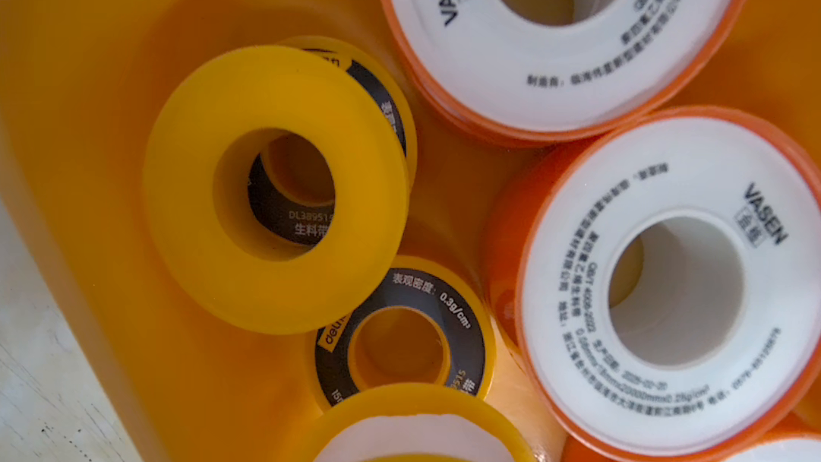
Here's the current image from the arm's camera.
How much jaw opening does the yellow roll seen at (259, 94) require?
around 2.2 inches

